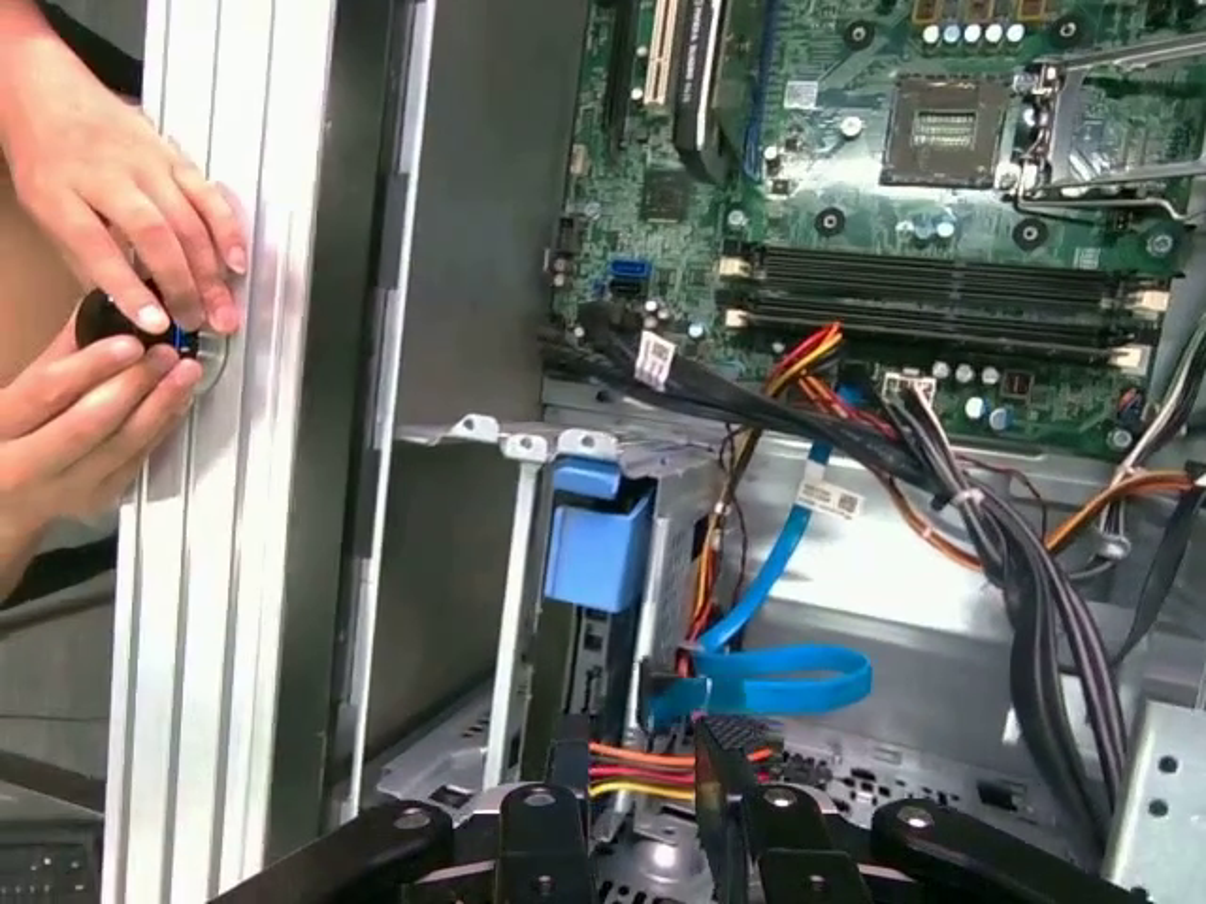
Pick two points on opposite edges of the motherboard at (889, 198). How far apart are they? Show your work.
Physical span ≈ 24.5 cm
Edge pixels: (570, 159), (1189, 235)
Apparent span = √((1189 - 570)² + (235 - 159)²) = 624 px
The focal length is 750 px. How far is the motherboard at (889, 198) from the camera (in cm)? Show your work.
Distance = focal length × physical span / apparent span = 750 × 24.5 / 624 = 29.4 cm
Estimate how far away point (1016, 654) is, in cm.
21.3
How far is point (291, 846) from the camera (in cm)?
22.1
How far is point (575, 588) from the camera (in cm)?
20.5
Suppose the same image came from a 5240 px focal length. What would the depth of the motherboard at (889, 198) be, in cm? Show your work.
Distance = focal length × physical span / apparent span = 5240 × 24.5 / 624 = 205.7 cm
